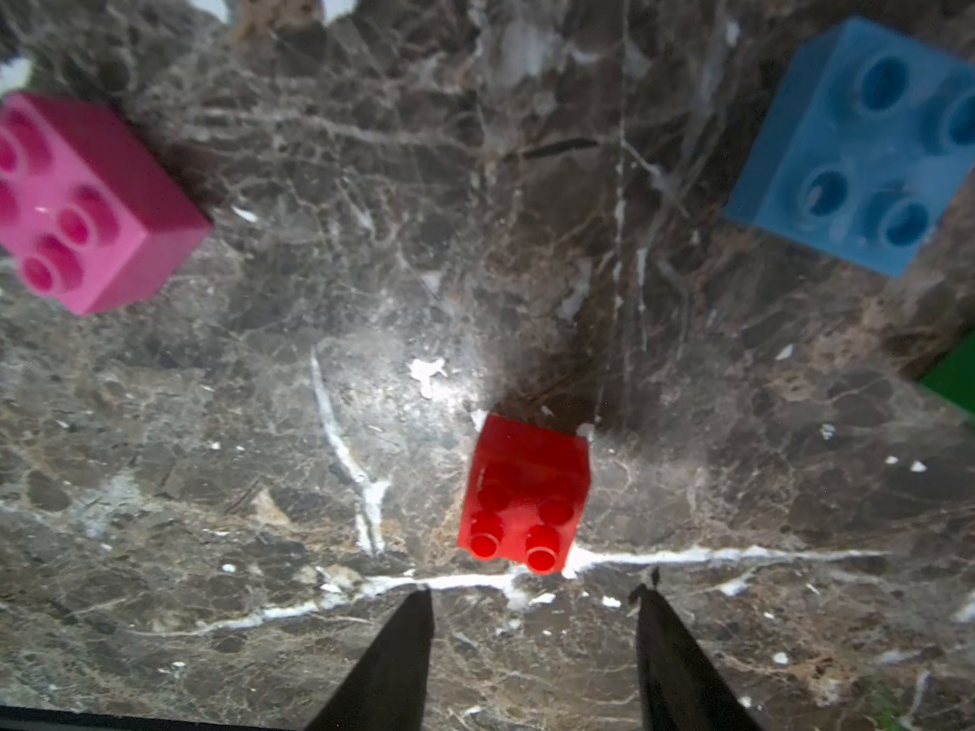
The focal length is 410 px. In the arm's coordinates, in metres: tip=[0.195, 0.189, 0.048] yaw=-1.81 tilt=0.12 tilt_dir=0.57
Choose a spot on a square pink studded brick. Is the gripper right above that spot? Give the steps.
Square pink studded brick: pixel (62, 186)
Going straight down, the gripper lands at: (537, 554)
Offset right in the picture ≈ -0.102 m
Offset up in the picture ≈ 0.085 m
Picture right, in the arm's axes = (cos(yaw), sin(yaw)) = (cos(-1.81), sin(-1.81)) = (-0.237, -0.972)
Picture up, in the arm's axes = (-sin(yaw), cos(yaw)) = (0.972, -0.237)
Move = offset right * picture right + offset up * picture up = -0.102 * (-0.237, -0.972) + 0.085 * (0.972, -0.237) = (0.107, 0.079) m
Goal = tip + move = (0.195, 0.189) + (0.107, 0.079) = (0.302, 0.268) m
Distance to move = sqrt(0.107^2 + 0.079^2) = 0.133 m
Lined up (within 0.02 m)? 0.133 >= 0.02, so no
